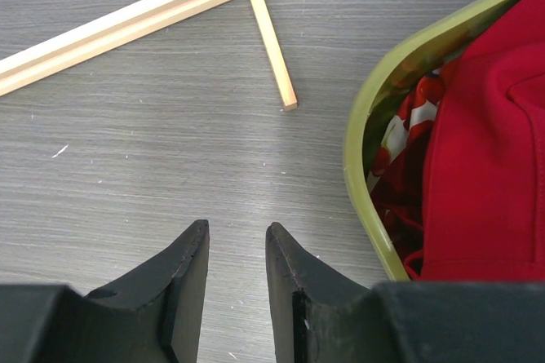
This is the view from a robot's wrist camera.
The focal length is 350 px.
Suppose the image is cut down the middle and the two halves trade places. Would the part of the dark red cloth at (507, 210) then sit in the left-hand half? Yes
If the camera turned away from the olive-green bin at (415, 57) by mistake, from which edge of the view would the olive-green bin at (415, 57) leave, right or left? Right
